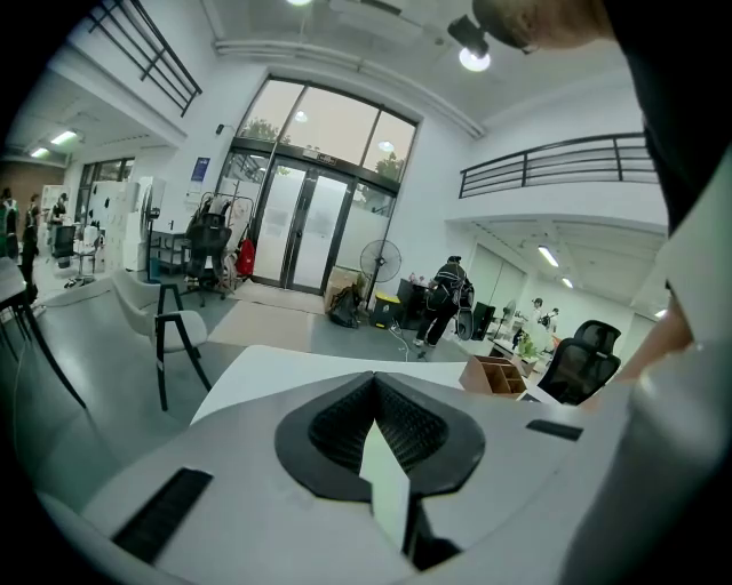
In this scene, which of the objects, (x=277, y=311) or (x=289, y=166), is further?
(x=289, y=166)

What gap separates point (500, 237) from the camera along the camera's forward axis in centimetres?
387.0

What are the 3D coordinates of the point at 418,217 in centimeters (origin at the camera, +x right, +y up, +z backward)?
(97.7, 149.4, -333.6)

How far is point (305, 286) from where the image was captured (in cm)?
329.6

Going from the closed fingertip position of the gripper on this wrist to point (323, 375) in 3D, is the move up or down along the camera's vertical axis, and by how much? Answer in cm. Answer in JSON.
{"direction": "down", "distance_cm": 17.5}

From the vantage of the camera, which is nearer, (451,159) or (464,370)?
(464,370)

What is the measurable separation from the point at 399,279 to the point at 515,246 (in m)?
3.56

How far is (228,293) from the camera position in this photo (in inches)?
86.38

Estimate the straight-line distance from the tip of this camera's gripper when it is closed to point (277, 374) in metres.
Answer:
0.39

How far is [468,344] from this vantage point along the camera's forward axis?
3490mm

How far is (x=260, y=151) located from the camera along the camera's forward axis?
2327 millimetres

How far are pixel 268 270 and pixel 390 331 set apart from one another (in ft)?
8.24

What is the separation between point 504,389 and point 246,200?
361.8cm

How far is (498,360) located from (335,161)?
3659 millimetres

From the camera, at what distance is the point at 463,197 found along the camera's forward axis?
126.94 inches

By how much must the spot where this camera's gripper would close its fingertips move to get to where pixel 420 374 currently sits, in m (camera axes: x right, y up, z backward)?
(0.163, -0.237, -0.438)

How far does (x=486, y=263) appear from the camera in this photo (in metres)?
4.23

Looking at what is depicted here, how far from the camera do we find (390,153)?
10.078 feet

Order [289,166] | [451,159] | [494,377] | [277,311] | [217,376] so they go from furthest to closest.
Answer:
[451,159]
[289,166]
[277,311]
[217,376]
[494,377]

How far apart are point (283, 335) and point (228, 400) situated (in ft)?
5.58

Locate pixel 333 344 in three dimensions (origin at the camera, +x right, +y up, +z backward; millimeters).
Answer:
(-433, -638, -1943)

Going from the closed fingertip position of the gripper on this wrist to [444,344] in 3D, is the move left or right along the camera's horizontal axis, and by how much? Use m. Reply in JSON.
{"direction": "right", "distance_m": 1.384}

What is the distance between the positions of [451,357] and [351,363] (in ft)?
8.69

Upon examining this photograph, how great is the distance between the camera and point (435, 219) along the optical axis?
3434mm

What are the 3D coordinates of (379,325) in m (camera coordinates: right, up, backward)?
(0.141, -0.568, -2.755)

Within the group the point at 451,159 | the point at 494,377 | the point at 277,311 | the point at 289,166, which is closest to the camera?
the point at 494,377

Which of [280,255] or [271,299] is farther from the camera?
[280,255]
